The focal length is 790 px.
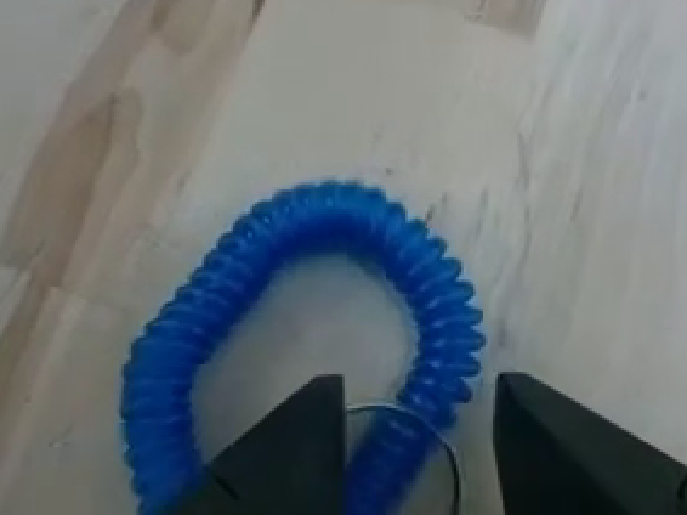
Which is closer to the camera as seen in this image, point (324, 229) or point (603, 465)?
point (603, 465)

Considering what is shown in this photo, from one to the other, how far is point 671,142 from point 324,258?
58 mm

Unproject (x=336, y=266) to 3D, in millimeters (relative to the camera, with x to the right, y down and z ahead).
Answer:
(-1, 1, 118)

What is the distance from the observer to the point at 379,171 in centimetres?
12.1

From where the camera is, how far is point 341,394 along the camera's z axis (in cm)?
9.5

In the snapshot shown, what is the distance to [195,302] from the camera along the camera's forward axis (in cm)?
11.1

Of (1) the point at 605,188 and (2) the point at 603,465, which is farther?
(1) the point at 605,188

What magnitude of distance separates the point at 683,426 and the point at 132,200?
0.290ft

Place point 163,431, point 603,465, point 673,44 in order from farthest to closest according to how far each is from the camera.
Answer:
point 673,44
point 163,431
point 603,465

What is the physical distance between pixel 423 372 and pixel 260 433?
3.4 centimetres

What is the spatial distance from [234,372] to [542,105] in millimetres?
63

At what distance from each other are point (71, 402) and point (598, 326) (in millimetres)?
78

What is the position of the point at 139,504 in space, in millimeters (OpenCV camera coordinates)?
(-28, 34, 108)

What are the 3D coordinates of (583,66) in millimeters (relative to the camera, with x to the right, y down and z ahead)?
(39, -31, 126)

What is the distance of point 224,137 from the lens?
12.1 cm

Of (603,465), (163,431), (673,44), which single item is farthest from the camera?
(673,44)

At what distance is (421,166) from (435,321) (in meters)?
0.025

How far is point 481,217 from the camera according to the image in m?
0.120

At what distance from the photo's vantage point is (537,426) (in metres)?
0.088

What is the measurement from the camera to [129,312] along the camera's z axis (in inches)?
4.50

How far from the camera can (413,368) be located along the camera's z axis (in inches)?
4.43

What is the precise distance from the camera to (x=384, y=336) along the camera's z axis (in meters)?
0.115
